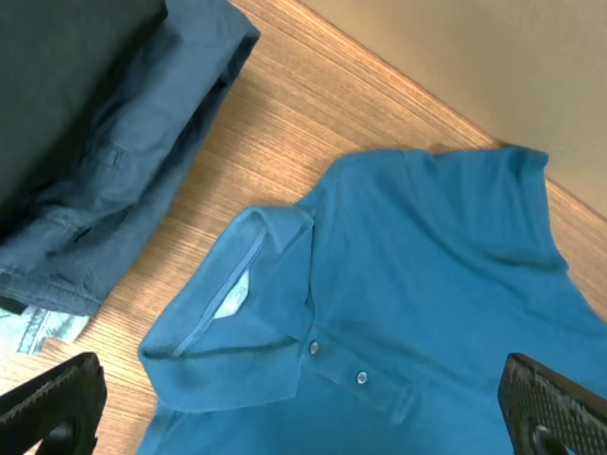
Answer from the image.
I need to line up with the collar located at (242, 303). How far sideways? 5.5 centimeters left
In the direction the gripper is pointing, how far off is the collar located at (242, 303)? 22.6 centimeters
